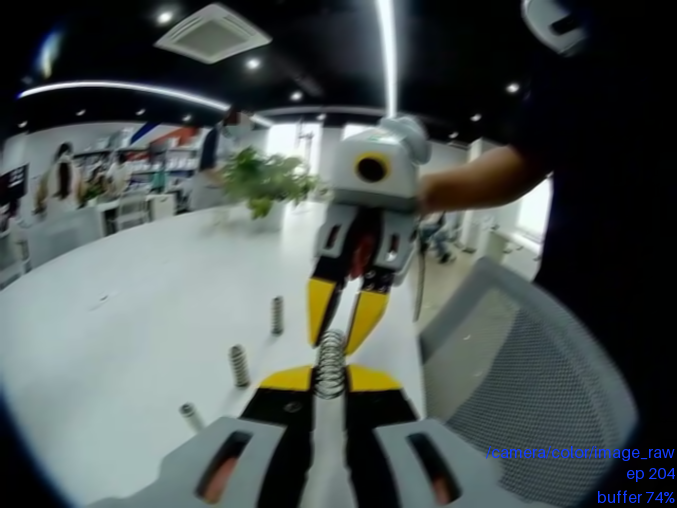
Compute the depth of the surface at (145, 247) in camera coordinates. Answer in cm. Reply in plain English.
Looks like 55 centimetres.
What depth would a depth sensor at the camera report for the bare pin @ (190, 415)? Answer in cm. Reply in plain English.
Close to 12 centimetres.
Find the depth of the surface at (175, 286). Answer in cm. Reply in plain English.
I'd say 38 centimetres.
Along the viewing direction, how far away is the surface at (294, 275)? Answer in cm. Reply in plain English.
It's roughly 50 centimetres from the lens.
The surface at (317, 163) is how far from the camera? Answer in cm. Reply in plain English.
512 centimetres, roughly.
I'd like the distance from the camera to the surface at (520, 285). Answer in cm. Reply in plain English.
Looks like 21 centimetres.
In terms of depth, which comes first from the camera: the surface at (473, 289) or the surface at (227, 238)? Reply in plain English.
Going with the surface at (473, 289).
